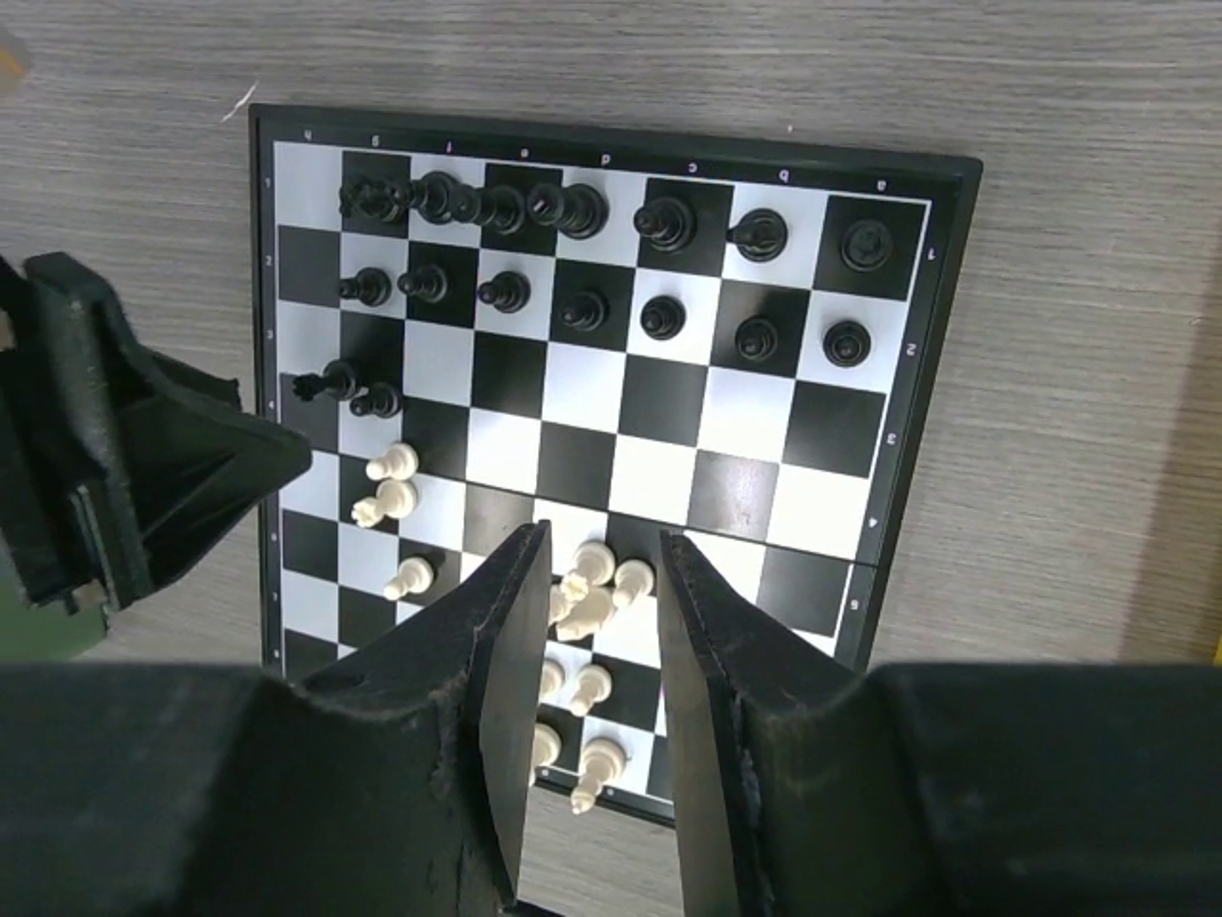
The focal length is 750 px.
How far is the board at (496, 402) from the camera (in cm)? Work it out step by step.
Physical span ≈ 27.8 cm
Edges: (257, 391), (921, 424)
Span in pixels = √((921 - 257)² + (424 - 391)²) = 665 px
Depth = focal length · physical span / span in pixels = 750 · 27.8 / 665 = 31.4 cm
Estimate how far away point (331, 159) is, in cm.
29.8
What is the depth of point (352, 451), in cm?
32.9
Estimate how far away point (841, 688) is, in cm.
7.2
